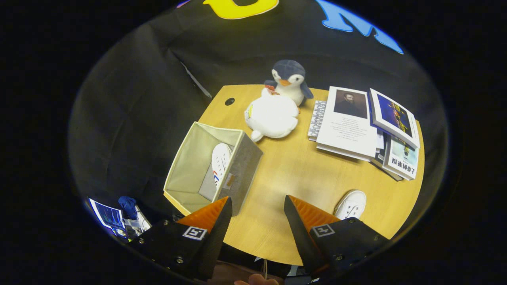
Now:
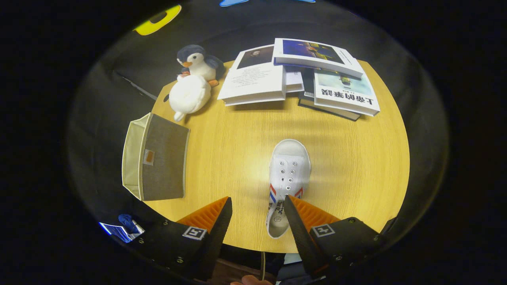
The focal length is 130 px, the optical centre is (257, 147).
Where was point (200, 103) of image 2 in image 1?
[287, 133]
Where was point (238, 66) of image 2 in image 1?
[335, 108]
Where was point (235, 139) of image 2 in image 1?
[314, 179]
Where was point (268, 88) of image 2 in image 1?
[365, 151]
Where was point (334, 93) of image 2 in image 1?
[398, 162]
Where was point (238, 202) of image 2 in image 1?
hidden
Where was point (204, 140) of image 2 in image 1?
[280, 170]
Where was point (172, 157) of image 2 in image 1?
[245, 180]
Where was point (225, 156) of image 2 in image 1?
[300, 191]
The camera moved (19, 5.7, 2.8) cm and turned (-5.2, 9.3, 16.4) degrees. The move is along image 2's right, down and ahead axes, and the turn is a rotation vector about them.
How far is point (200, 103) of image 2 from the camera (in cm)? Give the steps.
Same point in image 1: (287, 133)
Lens distortion: too large to triangulate
Depth by eye ≈ 36.2 cm
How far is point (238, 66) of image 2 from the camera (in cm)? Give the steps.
Same point in image 1: (335, 108)
Lens distortion: too large to triangulate
Depth by eye ≈ 31.7 cm
